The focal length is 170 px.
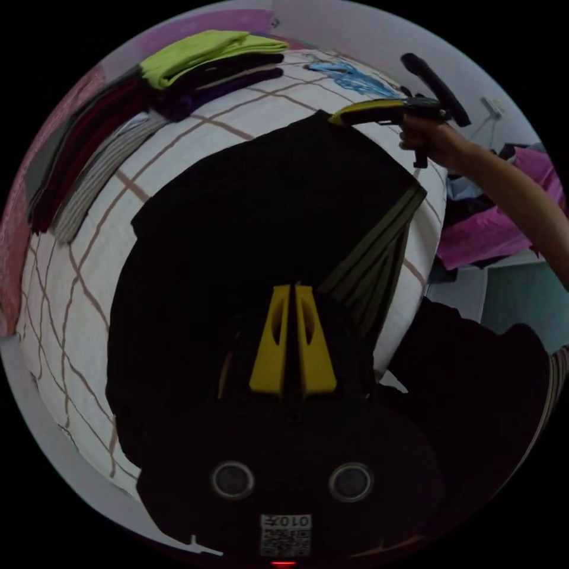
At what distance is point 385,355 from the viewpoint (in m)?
0.240

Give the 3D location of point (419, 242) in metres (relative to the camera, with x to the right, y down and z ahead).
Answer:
(0.261, -0.096, 0.262)

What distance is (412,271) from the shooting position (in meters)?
0.255

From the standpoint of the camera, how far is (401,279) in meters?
0.247

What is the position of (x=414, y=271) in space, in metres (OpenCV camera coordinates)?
(0.236, -0.035, 0.257)

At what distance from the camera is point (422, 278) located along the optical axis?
10.46 inches

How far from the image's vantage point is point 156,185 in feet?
0.593

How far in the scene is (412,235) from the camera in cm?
25.7

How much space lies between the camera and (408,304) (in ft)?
0.831

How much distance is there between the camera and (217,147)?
7.86 inches

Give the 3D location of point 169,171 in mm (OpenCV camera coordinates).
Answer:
(-193, -192, 185)

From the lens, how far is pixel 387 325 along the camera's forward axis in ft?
0.786
